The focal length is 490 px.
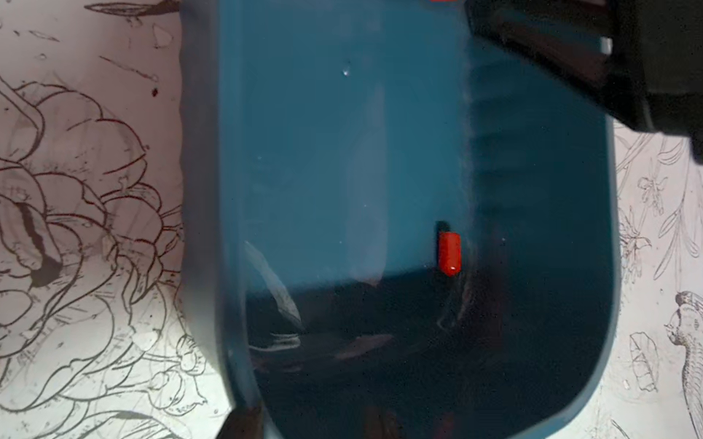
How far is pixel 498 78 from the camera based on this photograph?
0.22 m

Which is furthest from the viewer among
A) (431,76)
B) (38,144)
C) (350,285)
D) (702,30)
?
(431,76)

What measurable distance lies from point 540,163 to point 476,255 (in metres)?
0.05

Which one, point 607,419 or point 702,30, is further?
point 607,419

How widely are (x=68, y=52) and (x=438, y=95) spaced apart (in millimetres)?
145

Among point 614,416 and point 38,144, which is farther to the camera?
point 614,416

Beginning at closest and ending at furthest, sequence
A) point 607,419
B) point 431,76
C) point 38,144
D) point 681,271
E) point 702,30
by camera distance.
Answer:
point 702,30 < point 38,144 < point 431,76 < point 607,419 < point 681,271

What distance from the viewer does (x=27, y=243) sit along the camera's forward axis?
0.13m

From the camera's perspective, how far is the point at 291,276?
0.580 ft

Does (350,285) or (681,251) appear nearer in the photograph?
(350,285)

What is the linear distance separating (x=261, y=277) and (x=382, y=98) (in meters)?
0.08

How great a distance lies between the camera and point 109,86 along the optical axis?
0.472 ft

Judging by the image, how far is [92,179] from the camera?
142 millimetres

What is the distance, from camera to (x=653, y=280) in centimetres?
36.2

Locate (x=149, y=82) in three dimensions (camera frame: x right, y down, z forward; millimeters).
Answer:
(-66, -42, 151)

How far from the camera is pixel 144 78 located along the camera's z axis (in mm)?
150

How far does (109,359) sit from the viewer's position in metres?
0.15

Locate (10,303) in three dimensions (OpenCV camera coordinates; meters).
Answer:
(-0.094, 0.021, 0.131)

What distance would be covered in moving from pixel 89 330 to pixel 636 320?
0.33 meters

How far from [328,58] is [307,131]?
0.094ft

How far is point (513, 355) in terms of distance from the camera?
20.4 centimetres

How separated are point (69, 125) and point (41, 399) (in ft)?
0.24

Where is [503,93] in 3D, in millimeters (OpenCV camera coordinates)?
(65, -53, 215)
